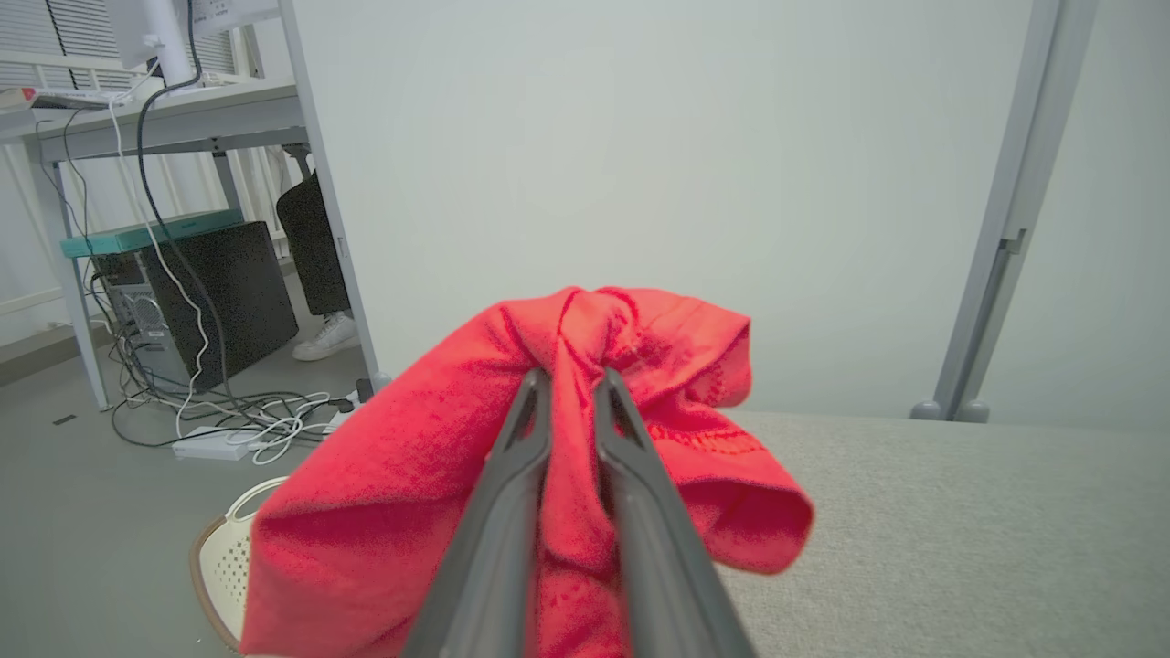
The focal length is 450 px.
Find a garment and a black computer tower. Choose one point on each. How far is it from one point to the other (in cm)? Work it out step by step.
Garment: pixel (303, 216), depth: about 152.0 cm
Black computer tower: pixel (229, 254), depth: about 150.9 cm
Difference across the image: about 28.8 cm
Depth difference = 152.0 - 150.9 = 1.1 cm
Total distance = sqrt(difference across the image^2 + depth difference^2) = sqrt(28.8^2 + 1.1^2) = 28.8 cm
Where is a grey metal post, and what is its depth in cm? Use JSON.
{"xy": [989, 268], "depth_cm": 60.0}
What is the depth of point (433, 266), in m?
0.772
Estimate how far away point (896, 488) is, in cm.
33.4
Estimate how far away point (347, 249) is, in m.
0.787
